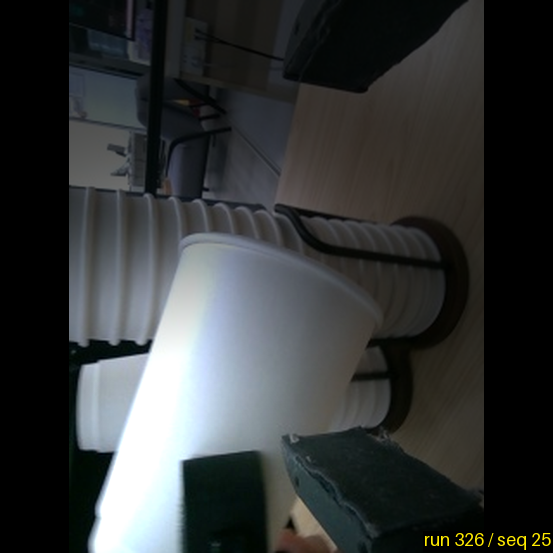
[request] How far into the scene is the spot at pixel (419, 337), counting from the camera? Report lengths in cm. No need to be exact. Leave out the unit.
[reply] 28
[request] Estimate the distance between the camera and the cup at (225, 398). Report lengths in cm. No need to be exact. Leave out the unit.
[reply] 12
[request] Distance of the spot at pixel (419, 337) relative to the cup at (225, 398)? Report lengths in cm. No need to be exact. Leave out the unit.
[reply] 21
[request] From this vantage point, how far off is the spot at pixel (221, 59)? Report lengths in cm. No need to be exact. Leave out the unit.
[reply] 146
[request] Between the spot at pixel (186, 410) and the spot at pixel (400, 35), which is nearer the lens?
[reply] spot at pixel (400, 35)
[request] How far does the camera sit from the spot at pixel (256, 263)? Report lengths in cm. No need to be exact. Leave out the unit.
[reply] 12
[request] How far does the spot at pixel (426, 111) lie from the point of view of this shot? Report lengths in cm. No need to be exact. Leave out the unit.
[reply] 30
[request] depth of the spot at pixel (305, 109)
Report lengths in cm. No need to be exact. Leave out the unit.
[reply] 51
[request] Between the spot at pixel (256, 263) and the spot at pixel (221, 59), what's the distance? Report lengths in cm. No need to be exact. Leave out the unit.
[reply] 158
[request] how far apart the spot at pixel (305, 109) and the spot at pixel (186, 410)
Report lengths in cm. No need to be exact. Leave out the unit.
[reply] 48
